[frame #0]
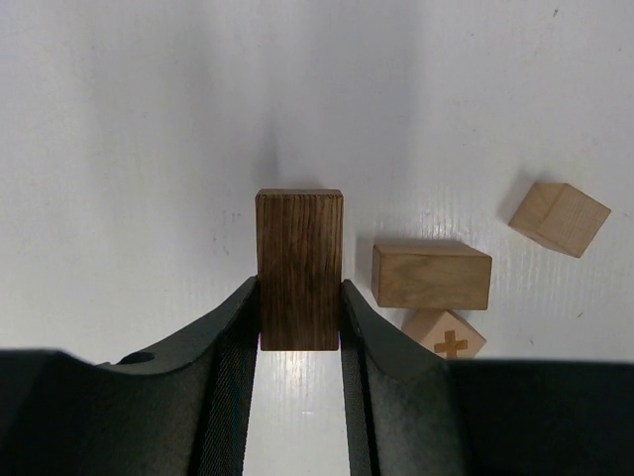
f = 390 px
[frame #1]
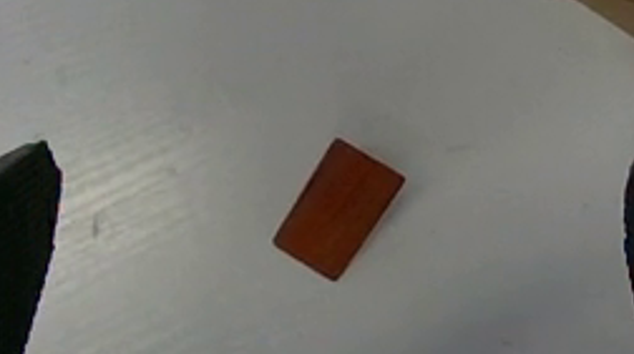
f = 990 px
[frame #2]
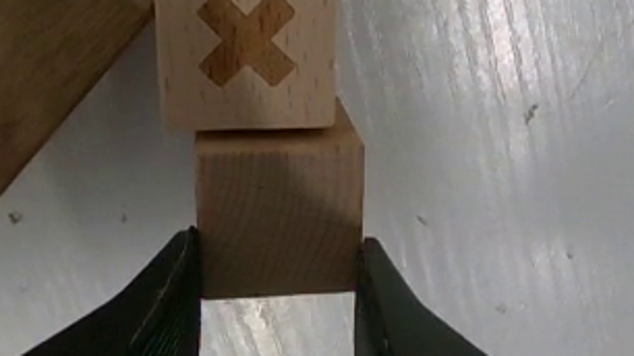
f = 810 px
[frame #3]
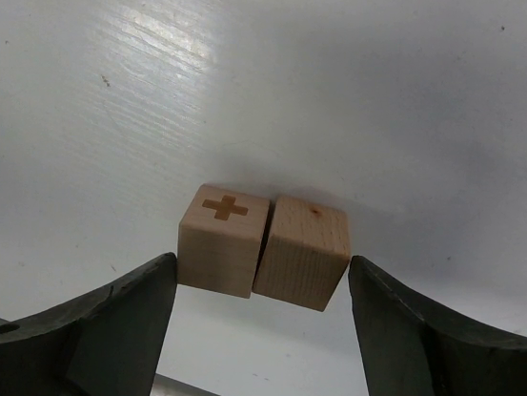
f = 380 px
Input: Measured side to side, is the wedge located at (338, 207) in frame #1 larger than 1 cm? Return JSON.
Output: {"answer": true}
